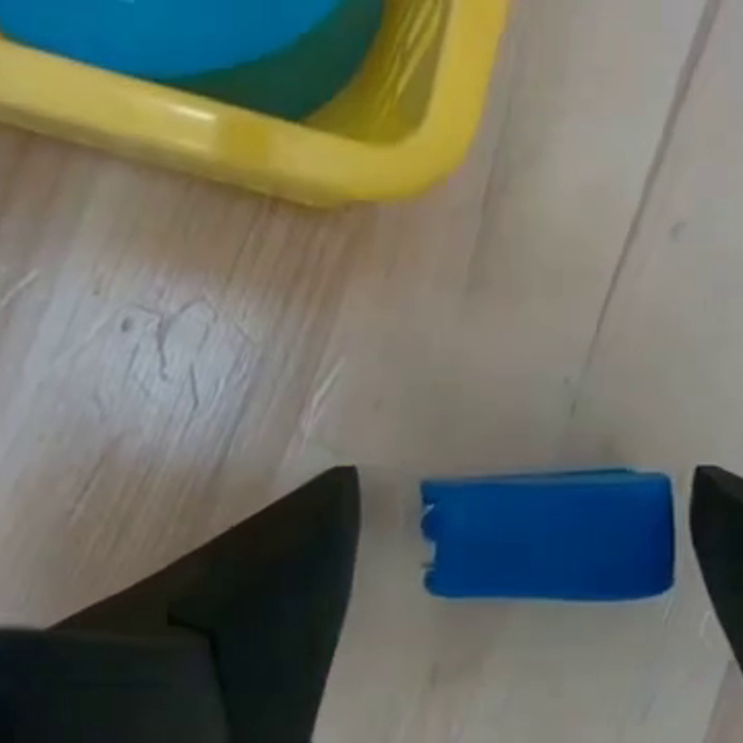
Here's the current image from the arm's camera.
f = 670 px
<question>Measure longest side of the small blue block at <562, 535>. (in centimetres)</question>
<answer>3.7 cm.</answer>
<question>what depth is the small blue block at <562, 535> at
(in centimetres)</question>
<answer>Maybe 9.8 cm.</answer>
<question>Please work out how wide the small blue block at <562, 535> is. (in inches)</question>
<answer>0.7 in or so.</answer>
